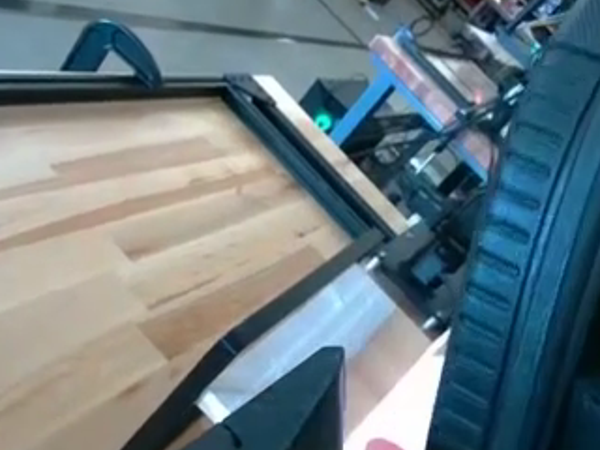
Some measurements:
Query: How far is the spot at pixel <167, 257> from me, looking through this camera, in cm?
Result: About 58.8 cm.
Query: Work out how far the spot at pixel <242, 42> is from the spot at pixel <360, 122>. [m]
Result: About 1.732 m.
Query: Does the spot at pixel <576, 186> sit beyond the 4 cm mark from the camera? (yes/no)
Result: Yes.
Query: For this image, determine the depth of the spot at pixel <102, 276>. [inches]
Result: About 20.6 in.
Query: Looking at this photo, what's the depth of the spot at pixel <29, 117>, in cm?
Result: About 61.3 cm.
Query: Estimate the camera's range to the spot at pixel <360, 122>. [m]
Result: About 2.102 m.
